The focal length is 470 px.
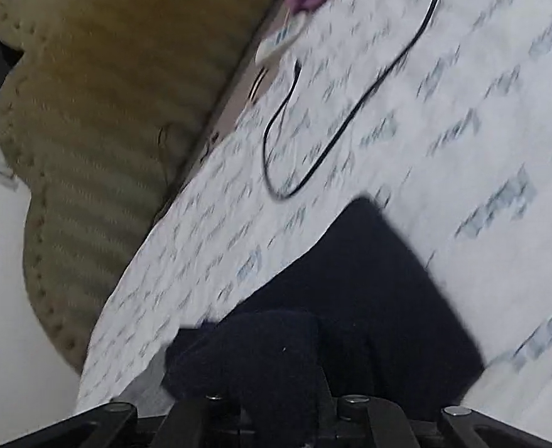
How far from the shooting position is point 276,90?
602 mm

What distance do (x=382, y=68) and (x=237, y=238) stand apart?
21.0 centimetres

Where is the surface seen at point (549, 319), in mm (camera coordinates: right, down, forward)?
(91, 30, 135)

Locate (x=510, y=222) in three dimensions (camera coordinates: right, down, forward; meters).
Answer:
(0.093, -0.002, 0.170)

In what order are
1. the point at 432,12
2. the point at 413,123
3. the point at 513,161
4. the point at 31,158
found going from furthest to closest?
the point at 31,158 → the point at 432,12 → the point at 413,123 → the point at 513,161

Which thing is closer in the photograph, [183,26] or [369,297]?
[369,297]

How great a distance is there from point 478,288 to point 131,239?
3.571ft

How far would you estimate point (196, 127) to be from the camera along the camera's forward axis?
4.055 ft

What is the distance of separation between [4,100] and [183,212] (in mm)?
723

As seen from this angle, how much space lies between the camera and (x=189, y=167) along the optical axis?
1.22 metres

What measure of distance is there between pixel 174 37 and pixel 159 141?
1.000ft

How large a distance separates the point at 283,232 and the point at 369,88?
0.13m

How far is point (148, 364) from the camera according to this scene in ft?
1.60

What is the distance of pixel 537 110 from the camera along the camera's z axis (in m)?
0.18

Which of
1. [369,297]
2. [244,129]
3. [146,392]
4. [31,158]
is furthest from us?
[31,158]

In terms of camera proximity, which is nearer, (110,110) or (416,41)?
(416,41)

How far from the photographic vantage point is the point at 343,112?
37.2 cm

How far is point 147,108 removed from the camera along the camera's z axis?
118.3cm

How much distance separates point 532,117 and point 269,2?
4.312 feet

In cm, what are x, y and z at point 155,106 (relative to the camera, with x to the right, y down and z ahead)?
(-31.8, -31.4, 119.0)

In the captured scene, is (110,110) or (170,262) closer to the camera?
(170,262)

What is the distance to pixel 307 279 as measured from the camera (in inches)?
11.39

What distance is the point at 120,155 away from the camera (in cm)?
115.4
